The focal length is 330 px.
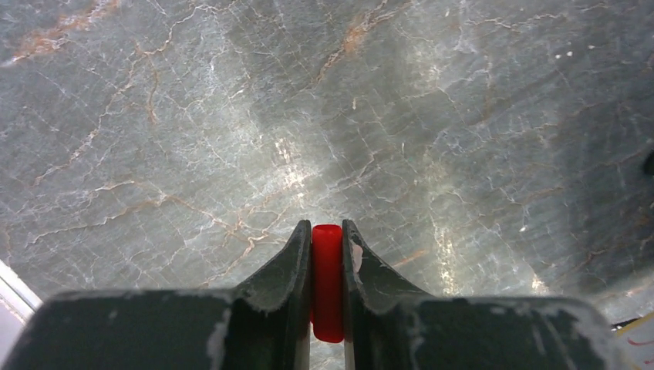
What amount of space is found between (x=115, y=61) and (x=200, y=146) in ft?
0.202

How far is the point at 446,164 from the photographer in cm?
23.0

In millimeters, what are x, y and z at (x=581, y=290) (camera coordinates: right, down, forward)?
(234, 99, 310)

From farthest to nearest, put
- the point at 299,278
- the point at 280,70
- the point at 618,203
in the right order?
the point at 618,203
the point at 280,70
the point at 299,278

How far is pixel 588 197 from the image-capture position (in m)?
0.258

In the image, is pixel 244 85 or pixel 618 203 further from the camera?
pixel 618 203

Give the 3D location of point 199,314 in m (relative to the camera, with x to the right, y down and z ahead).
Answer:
(-0.014, 0.013, 0.035)

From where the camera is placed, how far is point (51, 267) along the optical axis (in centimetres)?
23.2

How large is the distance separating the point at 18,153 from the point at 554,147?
34.3 centimetres

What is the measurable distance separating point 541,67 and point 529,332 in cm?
22.3

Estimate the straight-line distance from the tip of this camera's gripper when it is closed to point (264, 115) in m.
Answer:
0.088

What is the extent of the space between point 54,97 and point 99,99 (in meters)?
0.023

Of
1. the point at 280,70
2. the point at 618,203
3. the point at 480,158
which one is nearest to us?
the point at 280,70

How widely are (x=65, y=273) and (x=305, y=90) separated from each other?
21.6 centimetres

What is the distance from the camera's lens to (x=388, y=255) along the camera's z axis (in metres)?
0.263

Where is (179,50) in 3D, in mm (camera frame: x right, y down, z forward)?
(-82, -73, 178)

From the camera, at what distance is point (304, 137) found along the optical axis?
20.9cm

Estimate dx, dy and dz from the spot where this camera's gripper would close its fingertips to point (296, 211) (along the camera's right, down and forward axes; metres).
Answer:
(-0.023, -0.001, 0.085)

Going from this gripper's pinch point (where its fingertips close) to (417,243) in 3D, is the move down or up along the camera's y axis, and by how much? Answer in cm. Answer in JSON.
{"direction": "down", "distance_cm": 2.7}

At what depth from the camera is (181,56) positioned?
17.9 cm

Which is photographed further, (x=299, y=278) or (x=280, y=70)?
(x=280, y=70)

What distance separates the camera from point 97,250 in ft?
0.756

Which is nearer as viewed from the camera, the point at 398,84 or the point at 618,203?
the point at 398,84

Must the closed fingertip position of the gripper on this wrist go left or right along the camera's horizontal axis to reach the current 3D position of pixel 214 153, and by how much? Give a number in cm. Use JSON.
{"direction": "left", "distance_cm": 7.2}

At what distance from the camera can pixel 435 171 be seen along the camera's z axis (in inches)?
9.11

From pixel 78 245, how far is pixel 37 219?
29 millimetres

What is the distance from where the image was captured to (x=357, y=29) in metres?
0.183
